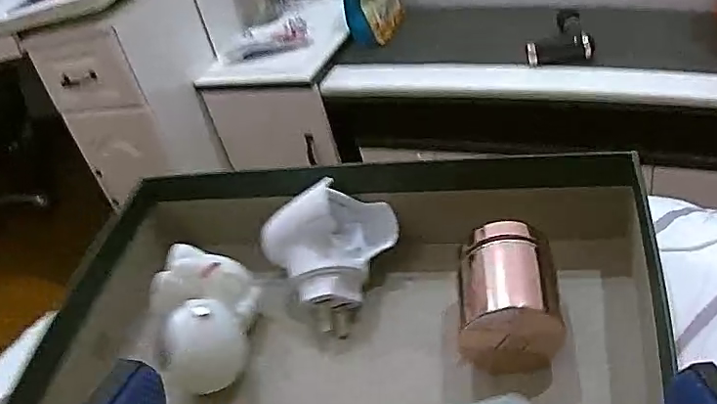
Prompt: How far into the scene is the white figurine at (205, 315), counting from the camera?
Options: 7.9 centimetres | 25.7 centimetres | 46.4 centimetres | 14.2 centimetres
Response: 25.7 centimetres

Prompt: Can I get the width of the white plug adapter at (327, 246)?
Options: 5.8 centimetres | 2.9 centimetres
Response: 5.8 centimetres

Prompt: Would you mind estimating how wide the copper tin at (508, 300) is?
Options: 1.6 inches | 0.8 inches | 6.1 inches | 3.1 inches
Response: 1.6 inches

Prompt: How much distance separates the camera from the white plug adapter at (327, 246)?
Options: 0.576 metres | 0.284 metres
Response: 0.284 metres

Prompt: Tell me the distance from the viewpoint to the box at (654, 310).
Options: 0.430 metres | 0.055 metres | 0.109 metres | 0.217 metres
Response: 0.217 metres

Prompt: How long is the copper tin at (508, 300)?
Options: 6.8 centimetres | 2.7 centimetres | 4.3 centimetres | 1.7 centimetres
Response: 6.8 centimetres

